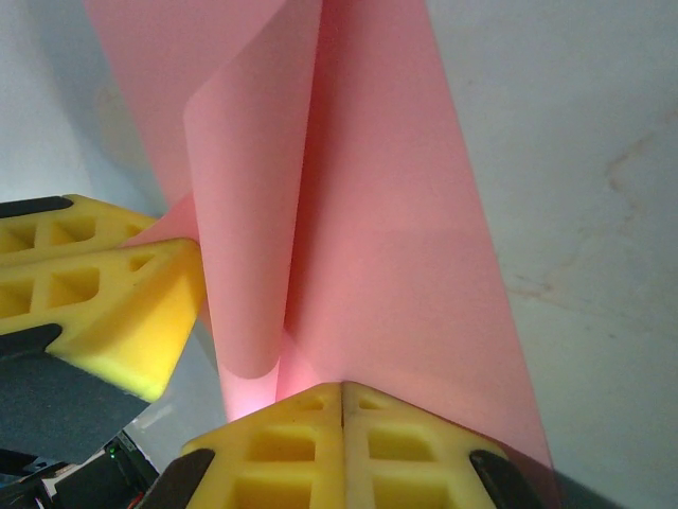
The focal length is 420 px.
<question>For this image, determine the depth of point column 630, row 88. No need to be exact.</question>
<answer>4 cm</answer>
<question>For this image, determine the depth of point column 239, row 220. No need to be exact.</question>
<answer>7 cm</answer>
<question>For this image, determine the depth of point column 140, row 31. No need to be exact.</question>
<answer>10 cm</answer>
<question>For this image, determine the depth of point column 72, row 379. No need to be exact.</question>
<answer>9 cm</answer>
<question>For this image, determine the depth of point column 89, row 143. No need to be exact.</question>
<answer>16 cm</answer>
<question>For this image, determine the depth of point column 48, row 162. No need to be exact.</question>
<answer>23 cm</answer>
